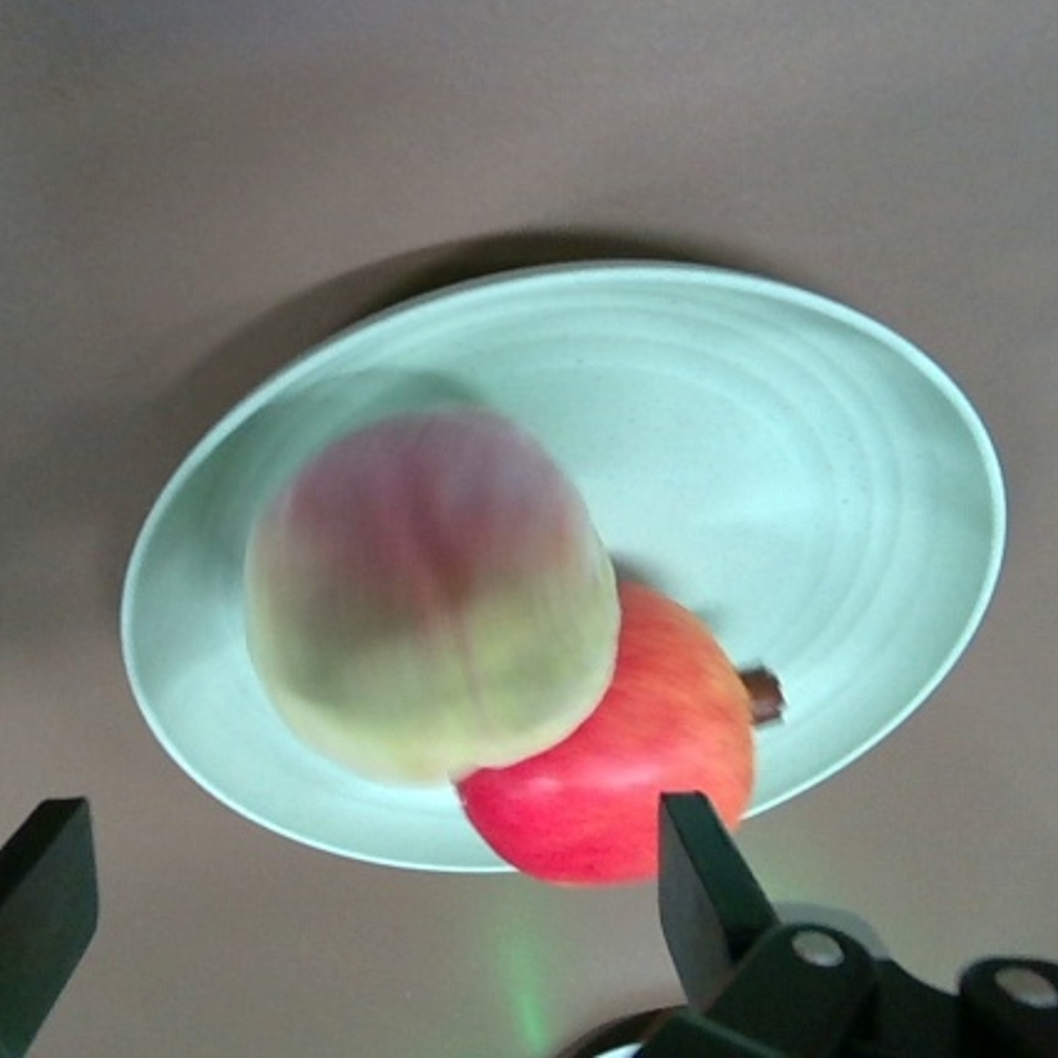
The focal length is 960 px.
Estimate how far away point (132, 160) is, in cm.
19.0
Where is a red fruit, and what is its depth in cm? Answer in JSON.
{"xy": [634, 748], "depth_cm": 22.1}
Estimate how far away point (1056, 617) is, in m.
0.305
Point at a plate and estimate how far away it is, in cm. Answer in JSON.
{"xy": [808, 463], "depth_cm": 24.5}
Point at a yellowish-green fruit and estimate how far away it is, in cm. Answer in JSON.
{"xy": [430, 599], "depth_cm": 18.7}
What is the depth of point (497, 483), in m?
0.200
